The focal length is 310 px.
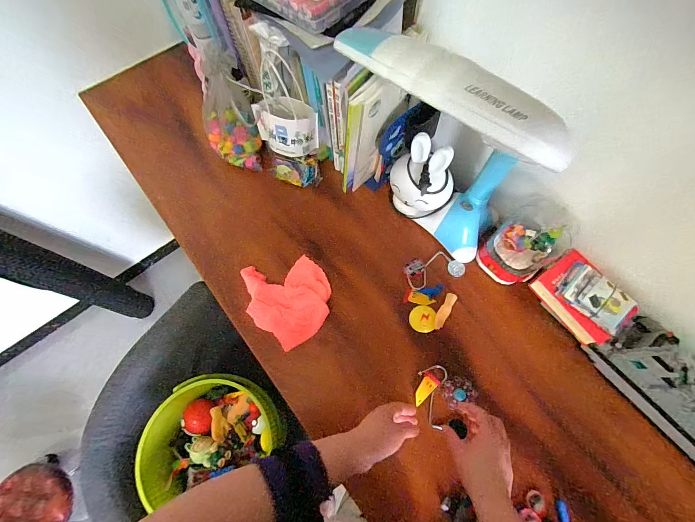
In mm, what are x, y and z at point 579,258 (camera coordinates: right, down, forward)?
(396, -5, 528)

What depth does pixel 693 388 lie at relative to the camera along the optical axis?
44.1 cm

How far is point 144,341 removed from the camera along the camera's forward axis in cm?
66.6

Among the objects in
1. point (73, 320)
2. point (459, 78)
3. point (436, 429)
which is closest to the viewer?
point (459, 78)

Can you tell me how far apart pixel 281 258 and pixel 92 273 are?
987 millimetres

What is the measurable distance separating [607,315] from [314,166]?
1.916 feet

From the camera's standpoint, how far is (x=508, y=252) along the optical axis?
1.825 ft

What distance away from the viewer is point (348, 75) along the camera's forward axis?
446 millimetres

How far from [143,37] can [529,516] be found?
1299 mm

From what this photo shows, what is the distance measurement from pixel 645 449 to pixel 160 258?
1.67m

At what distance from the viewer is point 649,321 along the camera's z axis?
476 mm

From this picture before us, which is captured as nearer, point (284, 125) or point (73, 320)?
point (284, 125)

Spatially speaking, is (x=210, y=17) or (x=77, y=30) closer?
(x=210, y=17)

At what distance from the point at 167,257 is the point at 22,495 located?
0.93 meters

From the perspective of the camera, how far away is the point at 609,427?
0.52m

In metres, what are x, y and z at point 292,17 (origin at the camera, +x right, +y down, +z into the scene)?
(-0.079, -0.350, 0.444)

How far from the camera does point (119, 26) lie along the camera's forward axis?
28.96 inches

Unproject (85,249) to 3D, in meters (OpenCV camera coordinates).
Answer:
(-0.991, -0.045, 1.168)

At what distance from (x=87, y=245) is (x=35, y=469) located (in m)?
0.81

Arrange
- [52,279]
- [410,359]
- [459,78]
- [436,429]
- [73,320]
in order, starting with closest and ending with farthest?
[459,78] < [436,429] < [410,359] < [52,279] < [73,320]

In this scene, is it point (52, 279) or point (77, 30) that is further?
point (52, 279)

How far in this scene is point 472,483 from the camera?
0.39 meters

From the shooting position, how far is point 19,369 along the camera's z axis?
1.35m
